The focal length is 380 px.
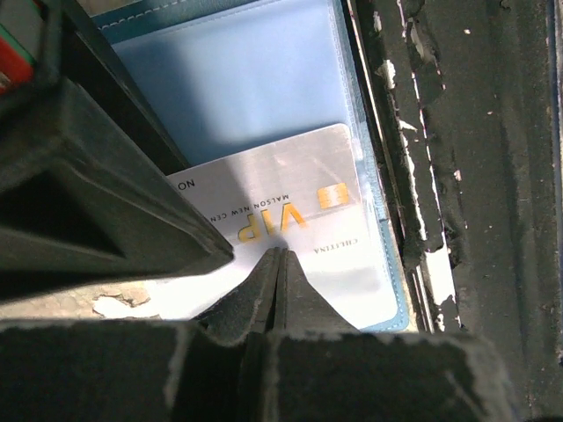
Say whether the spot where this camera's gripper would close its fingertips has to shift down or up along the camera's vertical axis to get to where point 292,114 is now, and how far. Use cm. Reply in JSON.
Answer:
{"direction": "up", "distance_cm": 5.3}

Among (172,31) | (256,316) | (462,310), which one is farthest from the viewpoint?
(462,310)

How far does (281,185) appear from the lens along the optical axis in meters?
0.143

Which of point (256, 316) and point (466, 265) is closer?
point (256, 316)

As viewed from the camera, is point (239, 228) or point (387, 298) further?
point (387, 298)

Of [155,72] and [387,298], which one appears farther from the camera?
[387,298]

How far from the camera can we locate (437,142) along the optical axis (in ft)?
0.485

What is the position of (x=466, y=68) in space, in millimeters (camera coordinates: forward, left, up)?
(137, -69, 53)

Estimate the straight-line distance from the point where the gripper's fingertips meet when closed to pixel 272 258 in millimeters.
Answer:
20

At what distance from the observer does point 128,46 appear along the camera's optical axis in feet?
0.428

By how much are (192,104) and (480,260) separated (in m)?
0.141

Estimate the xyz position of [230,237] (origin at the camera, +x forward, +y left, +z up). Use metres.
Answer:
(0.149, 0.019, -0.010)

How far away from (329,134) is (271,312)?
74mm

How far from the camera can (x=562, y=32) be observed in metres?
0.131

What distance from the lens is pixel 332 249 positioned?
154 mm

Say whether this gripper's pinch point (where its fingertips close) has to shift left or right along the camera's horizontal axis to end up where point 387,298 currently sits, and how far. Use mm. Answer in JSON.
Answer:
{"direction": "right", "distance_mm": 47}

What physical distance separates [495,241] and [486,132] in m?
0.051

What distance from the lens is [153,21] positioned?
0.128 metres

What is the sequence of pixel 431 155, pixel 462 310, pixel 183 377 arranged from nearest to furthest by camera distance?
pixel 183 377
pixel 431 155
pixel 462 310

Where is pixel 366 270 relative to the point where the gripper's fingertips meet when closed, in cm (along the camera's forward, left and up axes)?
(1.2, -3.6, -0.7)

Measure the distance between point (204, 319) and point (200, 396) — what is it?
0.134 feet

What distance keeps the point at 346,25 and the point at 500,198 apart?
9.6 cm

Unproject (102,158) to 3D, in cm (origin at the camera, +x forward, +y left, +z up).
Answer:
(7.3, 3.4, 1.0)

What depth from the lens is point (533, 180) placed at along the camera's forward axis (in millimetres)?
155

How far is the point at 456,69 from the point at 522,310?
123mm

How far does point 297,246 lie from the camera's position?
0.152 m

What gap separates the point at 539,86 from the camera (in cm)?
14.0
